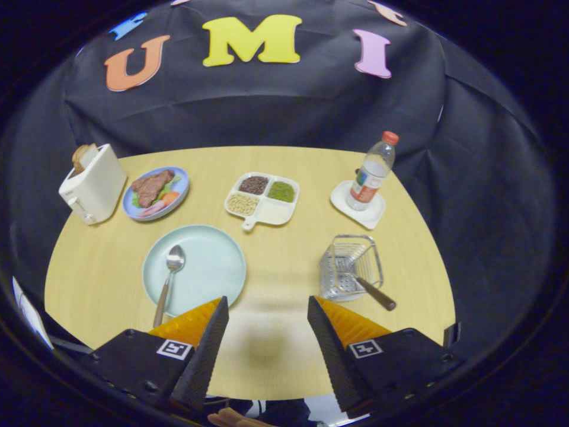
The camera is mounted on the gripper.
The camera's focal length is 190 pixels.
I'd like the distance from the camera to the spot at pixel x=276, y=160.
=> about 58.5 cm
depth from camera for the spot at pixel x=249, y=240
=> about 38.4 cm
Give an estimate of the distance between the spot at pixel x=324, y=152 and the spot at pixel x=276, y=160.
=> about 18.7 cm
Depth to the spot at pixel x=171, y=330, please.
=> about 7.6 cm
Estimate how far from the lens the spot at pixel x=165, y=131 is.
=> about 59.6 cm
